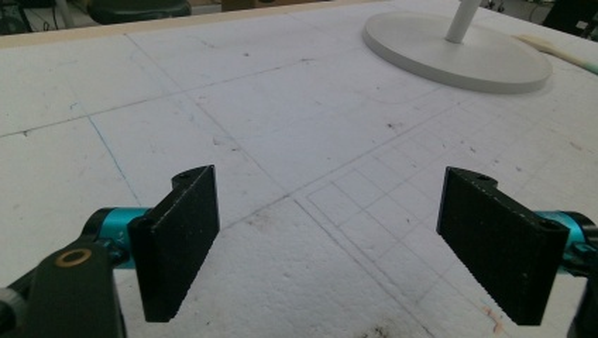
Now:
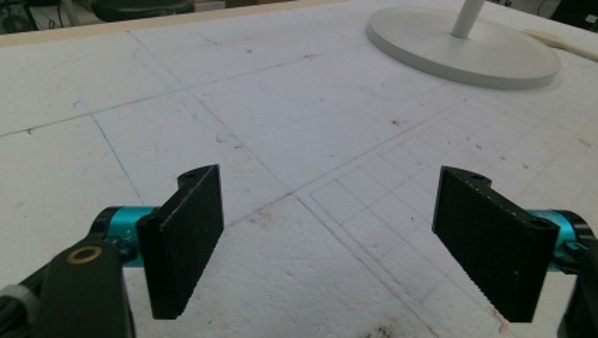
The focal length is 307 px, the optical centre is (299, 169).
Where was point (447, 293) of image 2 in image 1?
[443, 294]
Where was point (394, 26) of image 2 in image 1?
[389, 30]
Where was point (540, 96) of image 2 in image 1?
[533, 100]
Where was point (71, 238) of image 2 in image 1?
[66, 240]
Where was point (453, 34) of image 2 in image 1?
[447, 39]
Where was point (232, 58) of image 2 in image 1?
[229, 61]
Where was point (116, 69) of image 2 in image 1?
[113, 72]
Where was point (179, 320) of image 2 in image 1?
[175, 322]
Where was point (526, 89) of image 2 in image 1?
[519, 93]
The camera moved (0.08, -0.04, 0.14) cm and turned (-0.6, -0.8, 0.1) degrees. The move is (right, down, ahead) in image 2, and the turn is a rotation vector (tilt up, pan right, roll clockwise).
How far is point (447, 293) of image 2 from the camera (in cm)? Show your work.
Same point in image 1: (443, 294)
Lens distortion: small
Corrected for the turn = (443, 294) rotated by (0.6, 0.8, -0.1) degrees = (448, 291)
Shift in y = 291 - 293 = -2 px, too small to triangulate
Depth ~ 12.8 cm
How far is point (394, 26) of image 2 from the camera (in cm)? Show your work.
Same point in image 1: (389, 30)
Lens distortion: small
Corrected for the turn = (389, 30) rotated by (0.6, 0.8, -0.1) degrees = (394, 25)
Shift in y = 25 - 26 = -1 px, too small to triangulate
Depth ~ 35.3 cm
